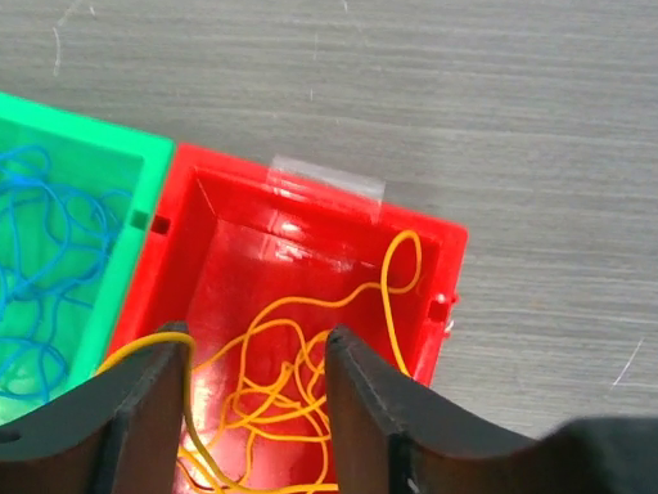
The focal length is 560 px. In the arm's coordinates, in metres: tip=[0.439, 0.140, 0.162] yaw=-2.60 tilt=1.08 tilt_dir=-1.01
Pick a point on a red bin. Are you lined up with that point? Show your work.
Red bin: at (305, 184)
Where the gripper would land if lowered vertically: (269, 359)
Offset right in the image ≈ 0.017 m
Offset up in the image ≈ 0.063 m
Image right, in the arm's axes = (cos(yaw), sin(yaw)) = (cos(-2.60), sin(-2.60)) = (-0.857, -0.516)
Image up, in the arm's axes = (-sin(yaw), cos(yaw)) = (0.516, -0.857)
Move = offset right × image right + offset up × image up = 0.017 × (-0.857, -0.516) + 0.063 × (0.516, -0.857) = (0.018, -0.063) m
New position = tip + move = (0.439, 0.140) + (0.018, -0.063) = (0.457, 0.077) m
Length of the move = √(0.018² + (-0.063)²) = 0.066 m
Lined up (within 0.02 m)? 0.066 ≥ 0.02, so no
